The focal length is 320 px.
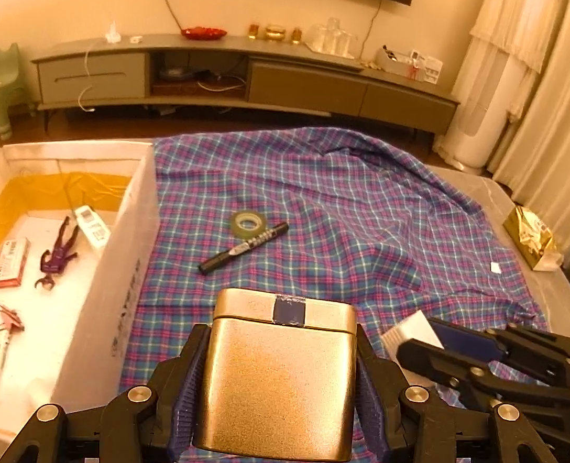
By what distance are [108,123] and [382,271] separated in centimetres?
168.4

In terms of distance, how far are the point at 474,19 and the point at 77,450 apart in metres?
2.42

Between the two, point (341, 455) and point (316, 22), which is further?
point (316, 22)

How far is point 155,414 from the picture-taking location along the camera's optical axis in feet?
0.23

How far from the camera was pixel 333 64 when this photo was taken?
4.611 ft

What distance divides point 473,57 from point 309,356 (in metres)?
2.04

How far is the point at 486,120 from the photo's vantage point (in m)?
1.55

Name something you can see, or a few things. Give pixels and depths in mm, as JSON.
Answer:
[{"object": "tape roll", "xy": [248, 221], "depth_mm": 439}, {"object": "box", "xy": [80, 268], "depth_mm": 325}, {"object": "tin", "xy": [280, 377], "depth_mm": 87}, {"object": "marker", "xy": [242, 246], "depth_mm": 385}, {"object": "plaid cloth", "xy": [331, 216], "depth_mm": 427}]

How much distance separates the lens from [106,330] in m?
0.21

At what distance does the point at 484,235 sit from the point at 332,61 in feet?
4.06

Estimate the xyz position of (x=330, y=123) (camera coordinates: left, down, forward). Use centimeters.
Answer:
(-24.9, -59.3, 169.1)

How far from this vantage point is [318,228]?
427 mm

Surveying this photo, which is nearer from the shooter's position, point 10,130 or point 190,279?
point 190,279

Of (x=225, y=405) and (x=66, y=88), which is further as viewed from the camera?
(x=66, y=88)

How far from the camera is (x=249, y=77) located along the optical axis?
54.52 inches

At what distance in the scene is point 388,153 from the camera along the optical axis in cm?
56.2

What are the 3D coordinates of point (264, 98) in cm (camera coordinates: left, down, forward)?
(9.3, -64.2, 146.8)

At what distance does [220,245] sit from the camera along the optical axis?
39.7 cm
